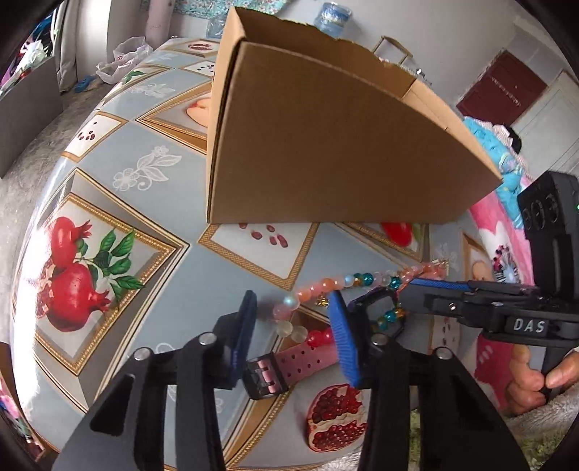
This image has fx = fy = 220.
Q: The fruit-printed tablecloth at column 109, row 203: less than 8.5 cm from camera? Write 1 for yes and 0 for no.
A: 0
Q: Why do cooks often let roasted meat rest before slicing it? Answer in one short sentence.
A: Resting helps the meat keep more of its juices when it is cut.
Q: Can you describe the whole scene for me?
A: A brown cardboard box sits on a grey surface printed with pomegranates and diamond-shaped frames. In front of it lie a string of colorful beads and a pink and black item, with black gripper fingers reaching in from the bottom and right. Colorful fabrics and part of a person's hand are visible around the edges.
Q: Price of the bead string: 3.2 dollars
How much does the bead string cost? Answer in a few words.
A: 3.2 dollars
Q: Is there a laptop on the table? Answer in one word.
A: No
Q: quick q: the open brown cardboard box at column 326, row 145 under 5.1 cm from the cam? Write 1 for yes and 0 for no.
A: 0
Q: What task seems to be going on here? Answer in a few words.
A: Picking up a beaded string
